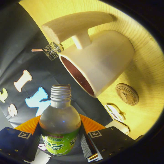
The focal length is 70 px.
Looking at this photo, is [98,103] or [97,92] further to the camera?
[98,103]

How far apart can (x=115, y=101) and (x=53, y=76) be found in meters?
0.57

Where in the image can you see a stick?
[37,50]

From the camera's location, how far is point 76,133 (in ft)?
0.30

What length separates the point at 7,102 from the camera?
615 millimetres

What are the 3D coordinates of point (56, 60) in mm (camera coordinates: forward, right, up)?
(683, -245, 247)

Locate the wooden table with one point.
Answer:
[149, 68]

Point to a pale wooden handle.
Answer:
[76,25]

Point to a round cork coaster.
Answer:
[127, 94]

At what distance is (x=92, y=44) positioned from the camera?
6.8 cm

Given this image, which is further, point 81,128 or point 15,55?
point 15,55

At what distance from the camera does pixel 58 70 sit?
666 millimetres

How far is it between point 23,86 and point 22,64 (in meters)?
0.31

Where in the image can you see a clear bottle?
(60,120)

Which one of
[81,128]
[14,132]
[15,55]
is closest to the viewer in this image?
[14,132]

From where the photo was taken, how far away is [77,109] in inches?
24.27

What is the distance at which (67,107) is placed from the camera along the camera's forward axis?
0.324 feet

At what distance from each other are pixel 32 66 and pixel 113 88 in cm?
81.1

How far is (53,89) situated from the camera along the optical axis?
0.09m

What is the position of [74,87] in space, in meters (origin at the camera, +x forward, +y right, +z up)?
(0.643, -0.067, -0.051)

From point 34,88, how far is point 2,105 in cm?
82.8

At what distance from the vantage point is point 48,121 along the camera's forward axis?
80mm

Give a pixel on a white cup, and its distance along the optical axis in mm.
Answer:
(102, 61), 67 mm
